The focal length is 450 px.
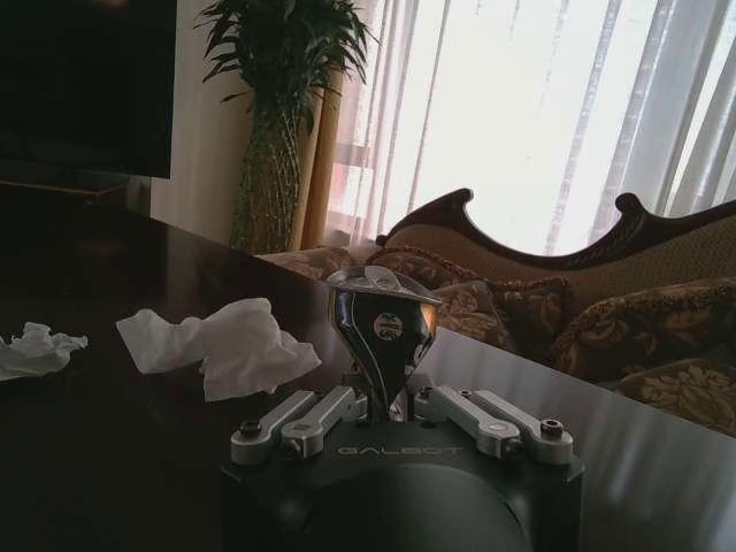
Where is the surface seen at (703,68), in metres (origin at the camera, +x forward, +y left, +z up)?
(1.651, -1.254, 0.782)

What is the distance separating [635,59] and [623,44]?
7.8 centimetres

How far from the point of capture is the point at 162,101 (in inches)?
83.52

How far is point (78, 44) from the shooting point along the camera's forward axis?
1975 millimetres

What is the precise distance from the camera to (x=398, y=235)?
1.776 meters

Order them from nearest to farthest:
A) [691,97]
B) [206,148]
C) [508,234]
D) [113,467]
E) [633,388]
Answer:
[113,467], [633,388], [691,97], [508,234], [206,148]

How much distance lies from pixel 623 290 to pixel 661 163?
78.0 centimetres

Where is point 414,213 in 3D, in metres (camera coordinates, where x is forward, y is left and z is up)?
(1.773, -0.199, 0.260)

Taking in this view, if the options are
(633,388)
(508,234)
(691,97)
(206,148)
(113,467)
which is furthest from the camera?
(206,148)

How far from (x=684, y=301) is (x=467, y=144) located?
1.341 meters

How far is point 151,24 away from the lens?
2019mm

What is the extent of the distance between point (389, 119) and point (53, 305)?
231.1 centimetres

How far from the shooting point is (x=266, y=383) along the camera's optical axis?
0.272 m

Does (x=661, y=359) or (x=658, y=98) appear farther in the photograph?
(x=658, y=98)

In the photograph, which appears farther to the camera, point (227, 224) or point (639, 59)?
point (227, 224)

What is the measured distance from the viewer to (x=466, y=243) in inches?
64.38

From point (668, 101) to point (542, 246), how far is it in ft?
2.388

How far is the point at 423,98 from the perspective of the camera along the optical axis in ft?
7.552

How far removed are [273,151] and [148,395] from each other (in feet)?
6.430

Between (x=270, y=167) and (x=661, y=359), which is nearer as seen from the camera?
(x=661, y=359)

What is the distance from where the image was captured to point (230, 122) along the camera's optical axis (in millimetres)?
2683

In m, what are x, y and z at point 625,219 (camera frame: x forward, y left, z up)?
(1.366, -0.798, 0.185)

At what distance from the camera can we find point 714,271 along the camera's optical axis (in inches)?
46.49
